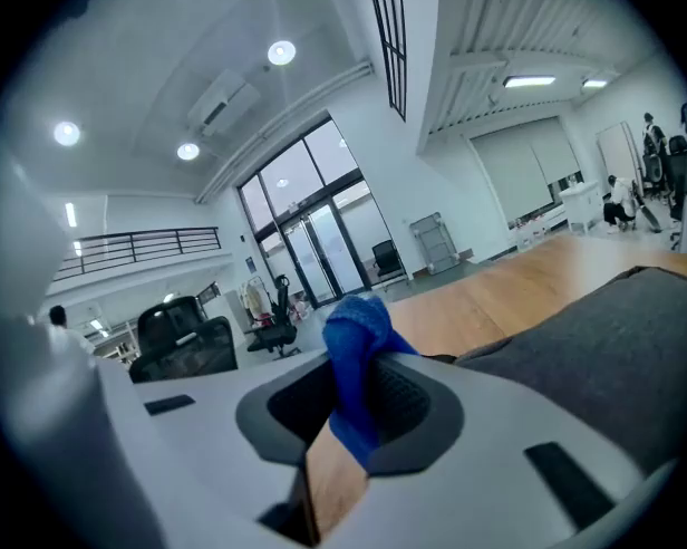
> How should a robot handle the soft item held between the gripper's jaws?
Keep a gentle but firm pinch on the fabric and move it slowly so it doesn't slip or snag.
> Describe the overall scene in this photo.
A gripper is seen close up over a wooden table in a bright, high-ceilinged room with white walls. Black office chairs stand near tall glass doors, and ceiling lights shine overhead. A few people are visible towards the left and right edges.
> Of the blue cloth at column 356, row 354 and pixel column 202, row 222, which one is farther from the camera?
pixel column 202, row 222
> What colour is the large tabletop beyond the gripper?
Light wood brown
